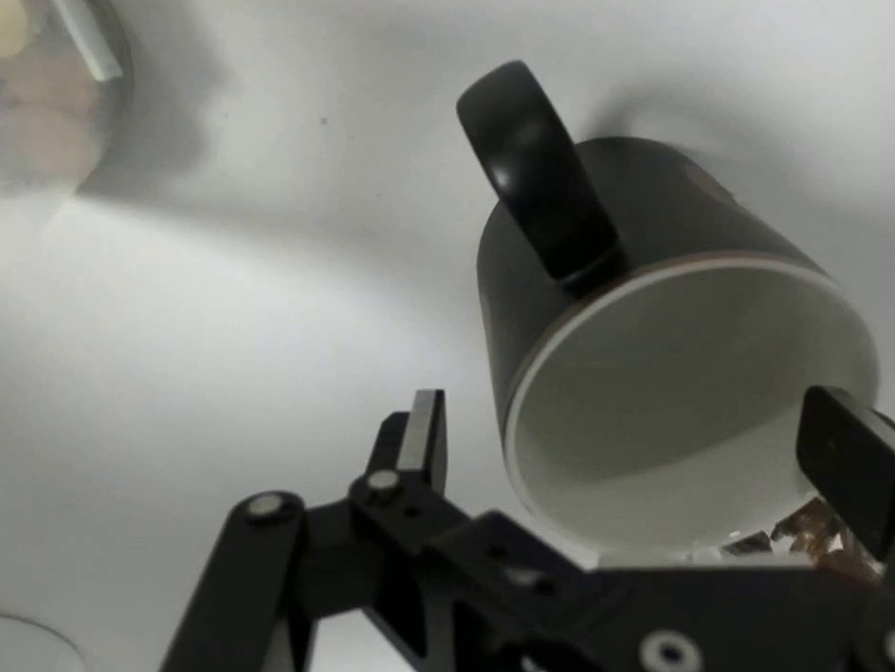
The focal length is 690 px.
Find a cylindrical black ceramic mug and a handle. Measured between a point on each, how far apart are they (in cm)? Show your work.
Cylindrical black ceramic mug: pixel (667, 319), depth ≈ 21.6 cm
Handle: pixel (516, 132), depth ≈ 12.5 cm
Gap in the image plane ≈ 5.9 cm
Depth gap = 21.6 - 12.5 = 9.1 cm
Total distance = sqrt(gap in the image plane^2 + depth gap^2) = sqrt(5.9^2 + 9.1^2) = 10.8 cm
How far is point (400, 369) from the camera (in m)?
0.253
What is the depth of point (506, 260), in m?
0.177
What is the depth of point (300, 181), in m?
0.212
